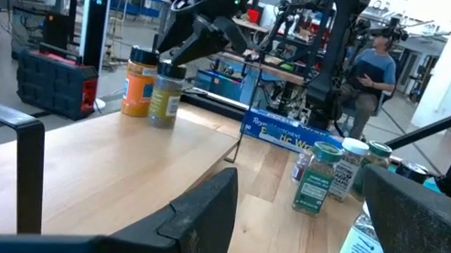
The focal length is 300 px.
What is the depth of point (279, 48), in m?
3.18
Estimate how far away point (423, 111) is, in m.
4.53
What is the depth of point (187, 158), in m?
0.41
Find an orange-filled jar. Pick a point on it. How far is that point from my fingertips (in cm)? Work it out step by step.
Where the fingertips would meet: pixel (298, 179), depth ≈ 11.0 cm
Orange-filled jar: pixel (140, 81), depth ≈ 47.2 cm
Ahead = object depth - fingertip depth = 47.2 - 11.0 = 36.2 cm
Right of the fingertips ≈ -21.9 cm
Down from the fingertips ≈ -9.3 cm
Straight-line distance = √(ahead² + right² + down²) = √(36.2² + (-21.9)² + (-9.3)²) = 43.3 cm
